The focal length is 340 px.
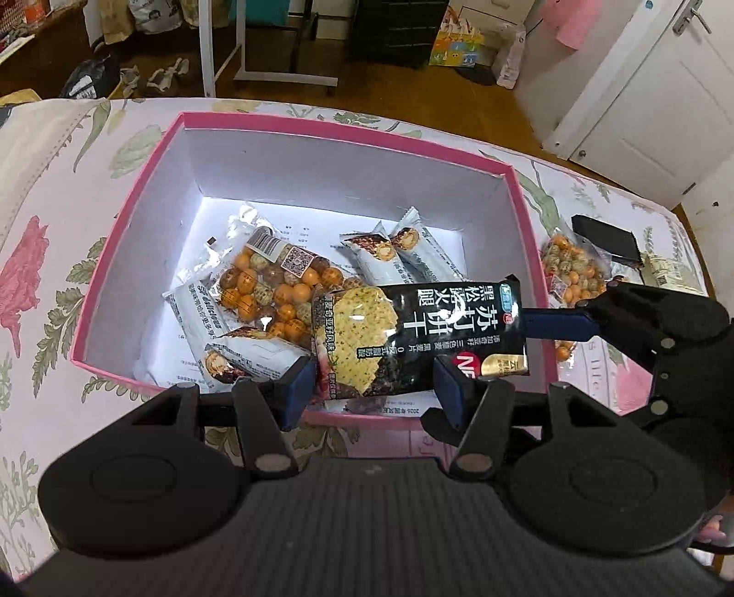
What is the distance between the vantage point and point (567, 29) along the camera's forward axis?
864 mm

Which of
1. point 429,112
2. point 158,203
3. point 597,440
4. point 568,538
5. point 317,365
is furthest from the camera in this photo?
point 429,112

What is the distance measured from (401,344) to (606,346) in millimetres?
305

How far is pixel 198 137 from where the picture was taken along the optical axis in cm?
23.7

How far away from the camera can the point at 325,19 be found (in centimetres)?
119.4

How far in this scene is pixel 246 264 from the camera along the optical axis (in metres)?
0.268

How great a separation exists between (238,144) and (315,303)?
173mm

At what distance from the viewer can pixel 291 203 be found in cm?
31.7

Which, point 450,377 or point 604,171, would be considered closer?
point 450,377

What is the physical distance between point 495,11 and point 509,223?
1599mm

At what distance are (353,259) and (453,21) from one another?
1.531m

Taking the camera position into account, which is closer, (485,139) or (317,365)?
(317,365)

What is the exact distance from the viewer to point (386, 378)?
155mm

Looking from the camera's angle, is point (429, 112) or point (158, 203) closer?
point (158, 203)

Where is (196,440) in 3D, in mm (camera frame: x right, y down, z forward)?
(-37, 34, 61)

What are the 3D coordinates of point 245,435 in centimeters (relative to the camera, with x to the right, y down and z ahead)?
(-2.9, 3.5, 6.9)

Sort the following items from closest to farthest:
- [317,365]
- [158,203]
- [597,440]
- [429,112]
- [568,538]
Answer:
[568,538] → [597,440] → [317,365] → [158,203] → [429,112]

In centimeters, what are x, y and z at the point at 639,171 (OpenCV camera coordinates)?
(126.6, -52.8, 118.2)

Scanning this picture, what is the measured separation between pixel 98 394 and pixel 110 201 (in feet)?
0.693

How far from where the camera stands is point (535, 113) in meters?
1.268

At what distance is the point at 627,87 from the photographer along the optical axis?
2.781 feet

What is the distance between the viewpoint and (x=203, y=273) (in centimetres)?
27.1

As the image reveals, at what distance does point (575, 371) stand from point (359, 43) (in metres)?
1.415
